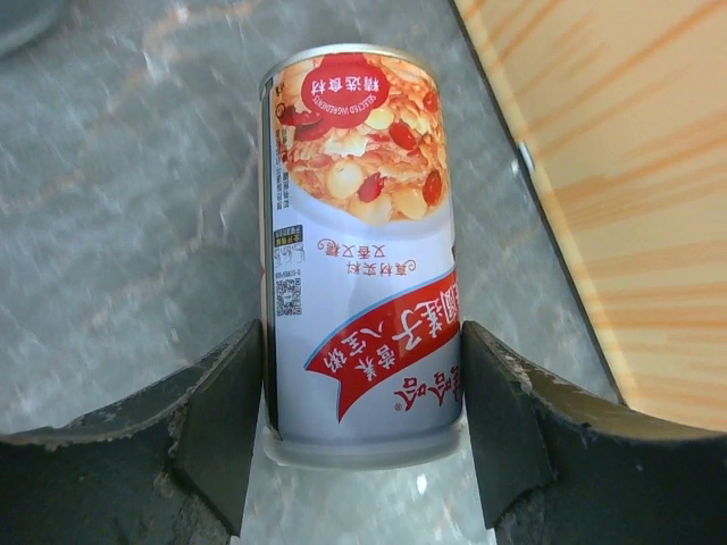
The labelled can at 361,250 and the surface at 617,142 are 0.11 m apart.
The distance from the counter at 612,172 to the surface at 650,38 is 0.05 m.
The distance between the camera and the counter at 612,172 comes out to 0.17 m.
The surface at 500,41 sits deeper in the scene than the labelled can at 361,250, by 0.08 m.
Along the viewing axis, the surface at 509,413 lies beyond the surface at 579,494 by 0.03 m.
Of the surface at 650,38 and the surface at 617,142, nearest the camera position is the surface at 650,38.
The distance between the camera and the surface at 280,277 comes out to 0.13 m.
